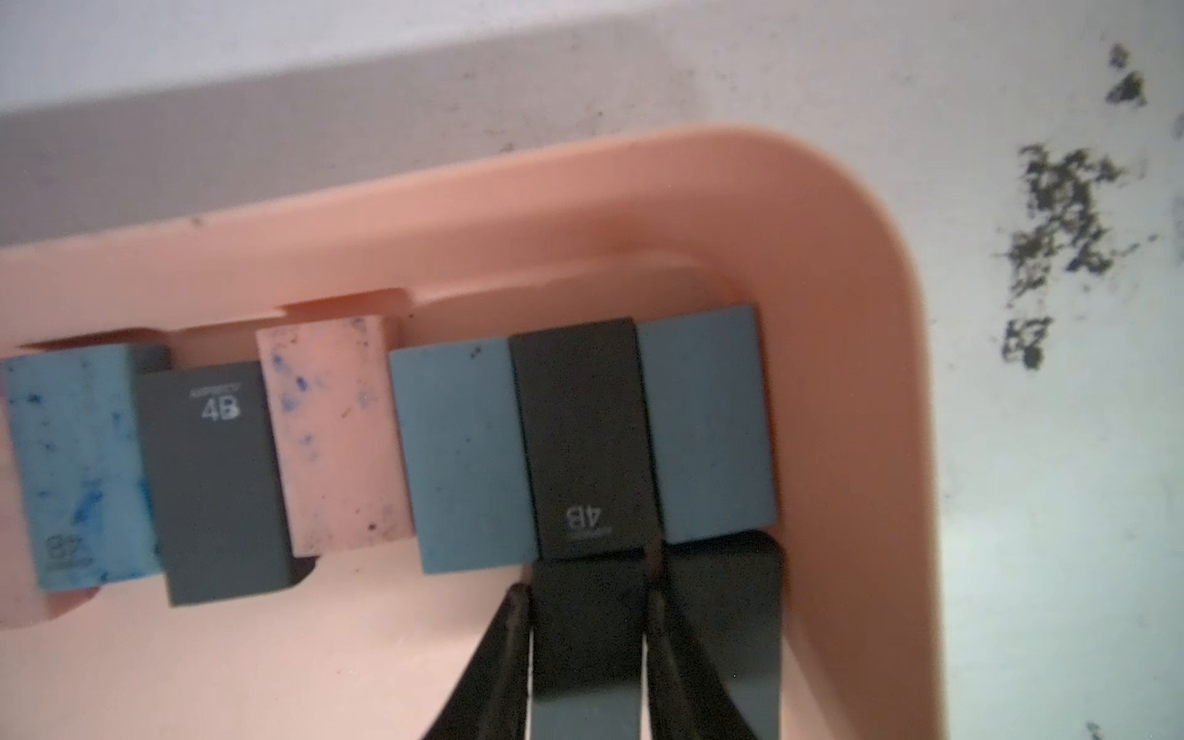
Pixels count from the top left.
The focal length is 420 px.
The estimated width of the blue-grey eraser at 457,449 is 1.0 inches.
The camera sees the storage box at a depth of 2.3 inches.
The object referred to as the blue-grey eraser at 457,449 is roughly 1.7 inches long.
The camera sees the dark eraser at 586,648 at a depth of 3.5 inches.
